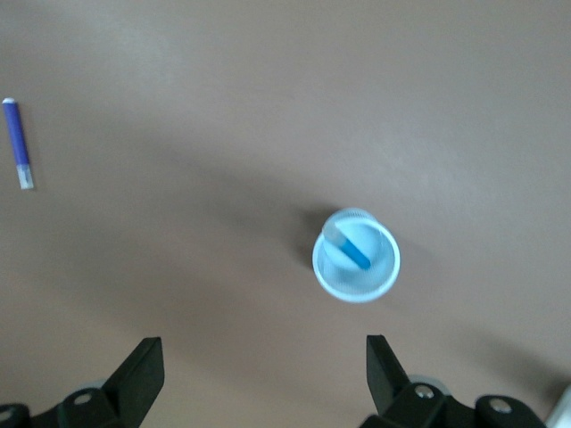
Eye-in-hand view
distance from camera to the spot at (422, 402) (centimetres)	10
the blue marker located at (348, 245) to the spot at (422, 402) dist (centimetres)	29
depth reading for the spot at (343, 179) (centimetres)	44
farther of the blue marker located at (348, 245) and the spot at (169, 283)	spot at (169, 283)
